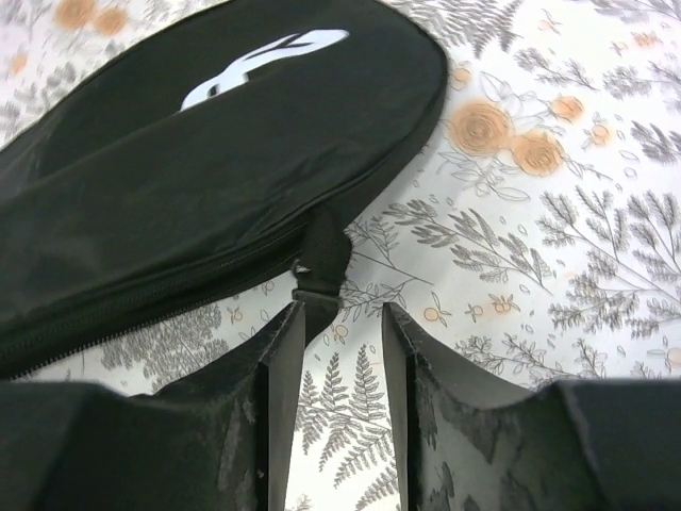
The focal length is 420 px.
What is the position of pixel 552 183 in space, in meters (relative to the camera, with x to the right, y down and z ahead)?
(0.130, -0.048, 0.260)

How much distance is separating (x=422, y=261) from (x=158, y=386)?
0.189 m

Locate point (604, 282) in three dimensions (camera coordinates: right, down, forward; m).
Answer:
(0.152, 0.013, 0.242)

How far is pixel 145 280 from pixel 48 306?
33mm

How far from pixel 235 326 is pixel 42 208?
0.427 feet

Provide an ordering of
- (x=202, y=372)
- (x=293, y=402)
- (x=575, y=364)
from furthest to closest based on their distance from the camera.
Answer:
(x=575, y=364) → (x=293, y=402) → (x=202, y=372)

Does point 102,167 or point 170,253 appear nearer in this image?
point 170,253

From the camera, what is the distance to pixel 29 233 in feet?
0.544

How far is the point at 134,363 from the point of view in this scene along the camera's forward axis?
0.905 ft

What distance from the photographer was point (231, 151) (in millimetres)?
184

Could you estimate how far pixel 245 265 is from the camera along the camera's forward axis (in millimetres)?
170

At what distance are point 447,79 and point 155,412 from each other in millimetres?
244

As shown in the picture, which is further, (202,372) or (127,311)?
(127,311)

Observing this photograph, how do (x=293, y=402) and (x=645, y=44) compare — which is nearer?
(x=293, y=402)

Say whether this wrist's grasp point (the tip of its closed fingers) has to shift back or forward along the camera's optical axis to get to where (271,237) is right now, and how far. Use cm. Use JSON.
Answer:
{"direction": "forward", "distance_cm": 2.0}

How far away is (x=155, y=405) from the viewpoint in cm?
4.1

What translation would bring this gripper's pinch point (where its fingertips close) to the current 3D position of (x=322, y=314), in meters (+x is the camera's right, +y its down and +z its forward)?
(-0.008, 0.005, 0.038)

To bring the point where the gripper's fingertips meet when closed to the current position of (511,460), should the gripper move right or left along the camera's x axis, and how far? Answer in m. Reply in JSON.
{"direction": "right", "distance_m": 0.019}

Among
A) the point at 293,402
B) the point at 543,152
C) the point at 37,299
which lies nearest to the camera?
the point at 293,402

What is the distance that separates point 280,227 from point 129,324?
2.68 inches

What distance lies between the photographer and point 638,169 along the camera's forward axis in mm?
253

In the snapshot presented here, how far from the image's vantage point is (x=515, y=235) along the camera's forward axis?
0.256 m

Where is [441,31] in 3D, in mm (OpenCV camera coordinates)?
(69, -164, 297)

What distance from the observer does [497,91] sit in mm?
280

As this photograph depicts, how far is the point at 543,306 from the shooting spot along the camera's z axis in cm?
24.4

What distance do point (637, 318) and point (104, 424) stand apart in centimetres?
27.4

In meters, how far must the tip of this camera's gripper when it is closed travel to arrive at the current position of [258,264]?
0.045
